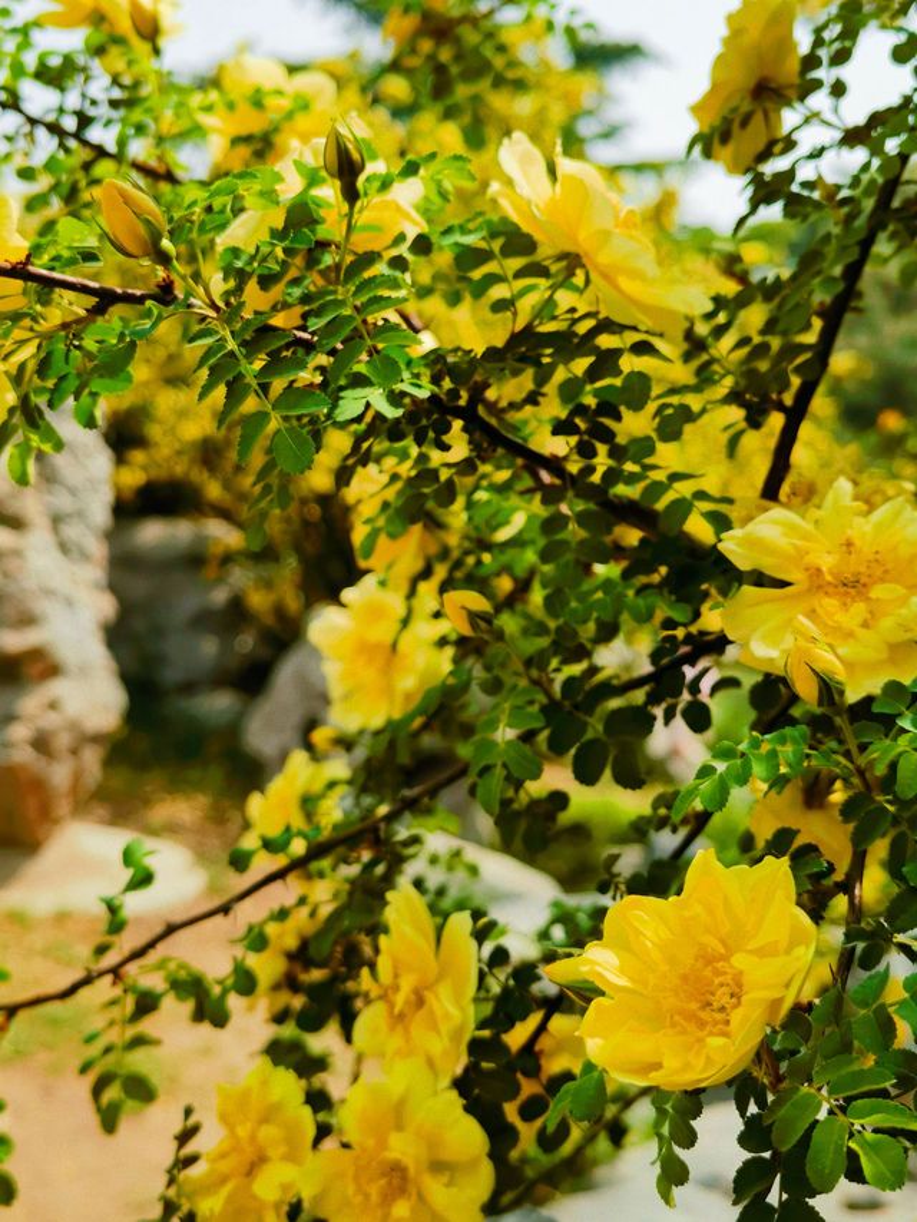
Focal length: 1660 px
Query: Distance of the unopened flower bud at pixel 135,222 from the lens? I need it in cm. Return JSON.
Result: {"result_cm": 31.0}
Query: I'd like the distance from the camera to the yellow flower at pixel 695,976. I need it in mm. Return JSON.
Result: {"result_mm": 292}
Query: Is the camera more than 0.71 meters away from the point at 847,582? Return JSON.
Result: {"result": false}
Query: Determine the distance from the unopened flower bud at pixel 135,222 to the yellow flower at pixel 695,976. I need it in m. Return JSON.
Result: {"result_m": 0.171}
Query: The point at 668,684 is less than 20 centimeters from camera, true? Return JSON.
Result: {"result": false}
